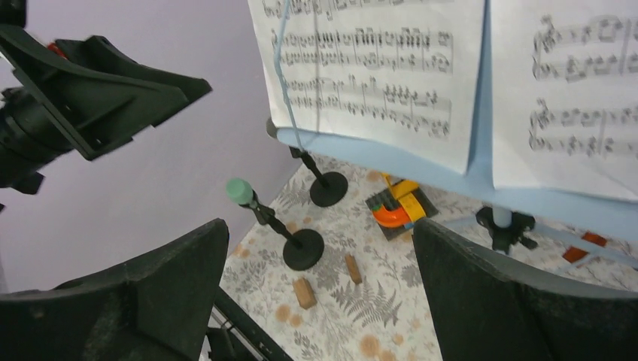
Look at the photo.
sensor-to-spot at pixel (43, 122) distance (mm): 265
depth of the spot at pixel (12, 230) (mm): 595
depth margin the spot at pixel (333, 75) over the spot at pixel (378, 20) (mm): 57
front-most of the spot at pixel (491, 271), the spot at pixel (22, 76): spot at pixel (491, 271)
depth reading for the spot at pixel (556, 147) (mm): 178
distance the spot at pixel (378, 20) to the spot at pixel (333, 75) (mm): 66
